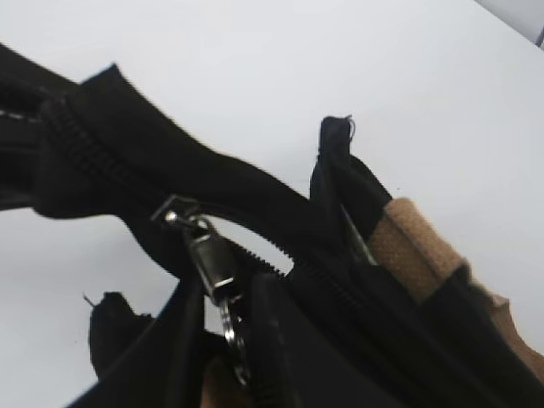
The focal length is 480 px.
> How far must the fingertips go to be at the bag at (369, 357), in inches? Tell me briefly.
1.5 inches.
